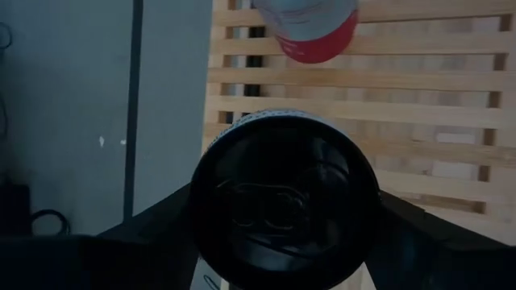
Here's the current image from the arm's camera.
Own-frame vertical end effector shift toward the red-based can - up
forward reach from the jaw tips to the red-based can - 63 millimeters
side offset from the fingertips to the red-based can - 19 millimeters to the right
